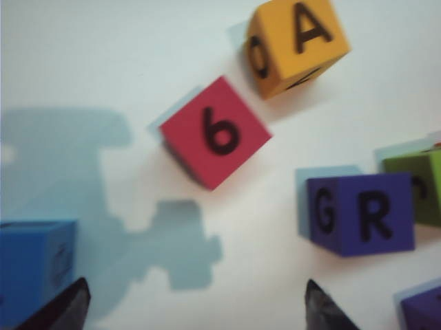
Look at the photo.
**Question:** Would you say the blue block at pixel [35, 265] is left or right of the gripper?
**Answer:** left

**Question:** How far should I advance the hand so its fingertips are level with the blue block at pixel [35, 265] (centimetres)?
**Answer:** 5.7

